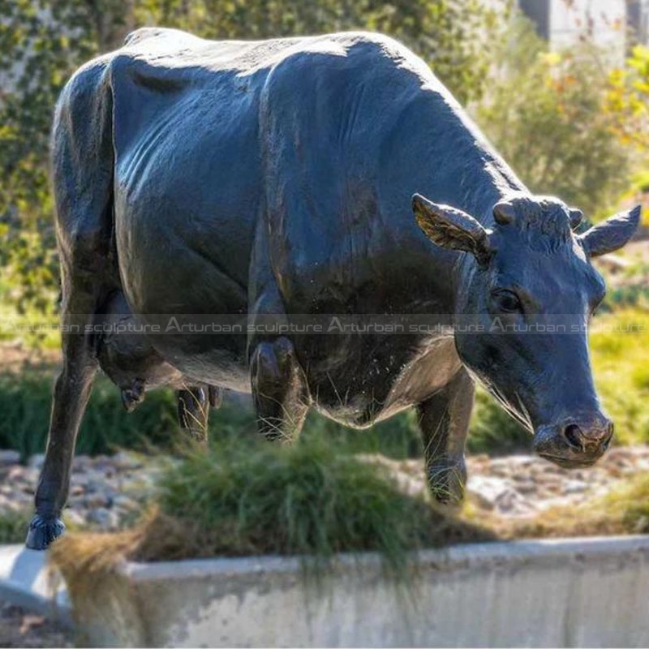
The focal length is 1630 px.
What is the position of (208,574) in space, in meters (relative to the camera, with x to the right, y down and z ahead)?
(-0.64, 1.38, 9.02)

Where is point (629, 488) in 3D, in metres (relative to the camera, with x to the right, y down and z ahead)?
(1.92, 1.03, 10.27)

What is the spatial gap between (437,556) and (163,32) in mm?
5621

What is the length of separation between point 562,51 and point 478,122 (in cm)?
231

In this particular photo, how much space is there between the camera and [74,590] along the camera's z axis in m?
9.64

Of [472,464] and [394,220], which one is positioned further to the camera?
[472,464]

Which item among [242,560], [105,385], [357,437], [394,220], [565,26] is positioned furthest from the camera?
[565,26]

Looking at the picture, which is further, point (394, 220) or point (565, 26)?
point (565, 26)

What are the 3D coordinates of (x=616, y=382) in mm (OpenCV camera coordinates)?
(2446, 486, 13703)

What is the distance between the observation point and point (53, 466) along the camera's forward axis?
4.11m

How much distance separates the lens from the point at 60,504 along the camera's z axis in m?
4.07

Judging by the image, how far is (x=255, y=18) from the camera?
13594mm

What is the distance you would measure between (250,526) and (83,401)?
521 centimetres

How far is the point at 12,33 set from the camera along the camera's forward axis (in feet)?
44.8

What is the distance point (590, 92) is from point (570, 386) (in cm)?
1630

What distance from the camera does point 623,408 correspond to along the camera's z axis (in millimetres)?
13414

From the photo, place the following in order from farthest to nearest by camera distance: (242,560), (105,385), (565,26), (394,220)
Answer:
(565,26)
(105,385)
(242,560)
(394,220)

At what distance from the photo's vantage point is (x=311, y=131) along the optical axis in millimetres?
3389

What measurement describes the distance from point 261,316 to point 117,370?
70 centimetres

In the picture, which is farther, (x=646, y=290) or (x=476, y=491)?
(x=646, y=290)

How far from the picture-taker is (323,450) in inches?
374

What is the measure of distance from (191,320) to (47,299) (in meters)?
11.1

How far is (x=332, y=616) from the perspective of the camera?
9.09 m
